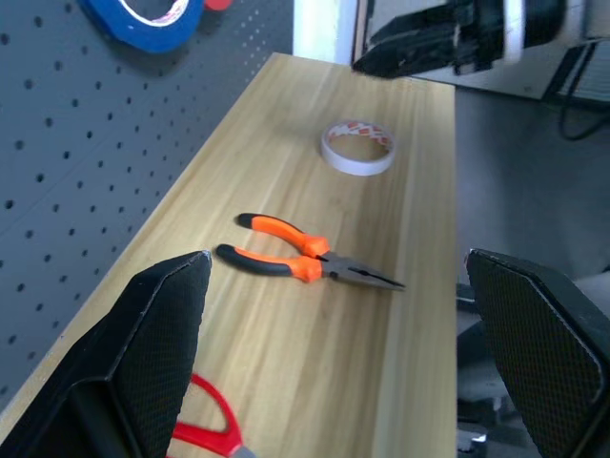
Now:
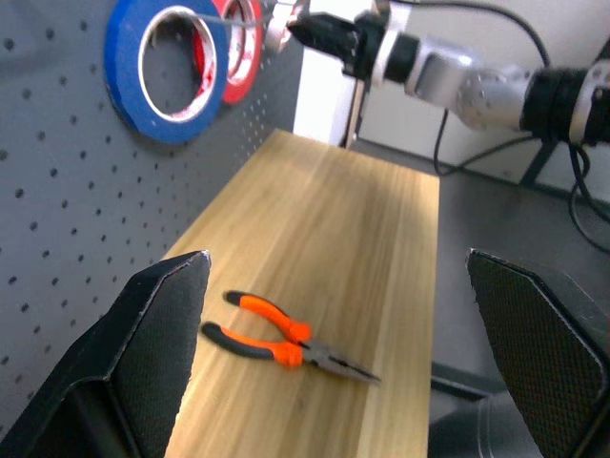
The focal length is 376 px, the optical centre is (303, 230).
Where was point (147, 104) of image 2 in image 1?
[120, 4]
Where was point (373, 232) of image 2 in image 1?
[385, 146]
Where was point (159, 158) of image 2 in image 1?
[147, 78]
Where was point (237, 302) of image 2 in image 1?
[250, 225]
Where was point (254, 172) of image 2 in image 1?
[254, 98]
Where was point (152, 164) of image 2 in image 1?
[140, 83]
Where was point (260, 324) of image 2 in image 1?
[276, 242]
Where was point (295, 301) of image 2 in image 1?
[310, 219]
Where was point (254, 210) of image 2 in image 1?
[259, 135]
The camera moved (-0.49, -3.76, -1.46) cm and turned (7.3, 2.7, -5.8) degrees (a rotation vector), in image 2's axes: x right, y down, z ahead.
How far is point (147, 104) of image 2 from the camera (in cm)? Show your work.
Match in image 1: (120, 4)
Lens distortion: small
Corrected for the turn = (120, 4) rotated by (-7.3, -2.7, 5.8) degrees = (132, 44)
Shift in y = 44 - 104 = -60 px
Pixels from centre = 44 - 230 = -186 px
Depth = (focal length · move down - pixels from centre · move ahead) / shift = (376 · (-3.76) - (-186) · (-1.46)) / (-60) = (-1413.76 - 271.56) / (-60) = -1685.32 / (-60) = 28.1 cm
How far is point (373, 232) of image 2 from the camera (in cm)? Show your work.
Match in image 1: (385, 146)
Lens distortion: small
Corrected for the turn = (385, 146) rotated by (-7.3, -2.7, 5.8) degrees = (371, 203)
Shift in y = 203 - 232 = -29 px
Pixels from centre = 203 - 230 = -27 px
Depth = (focal length · move down - pixels from centre · move ahead) / shift = (376 · (-3.76) - (-27) · (-1.46)) / (-29) = (-1413.76 - 39.42) / (-29) = -1453.18 / (-29) = 50.1 cm
